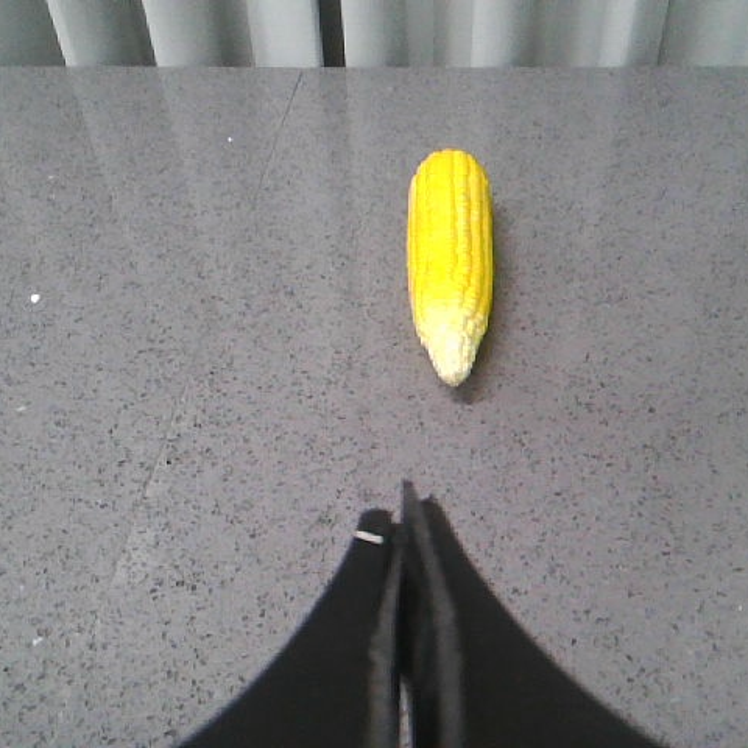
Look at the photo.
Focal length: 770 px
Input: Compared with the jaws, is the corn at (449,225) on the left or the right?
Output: right
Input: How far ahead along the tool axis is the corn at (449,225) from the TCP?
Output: about 12.6 inches
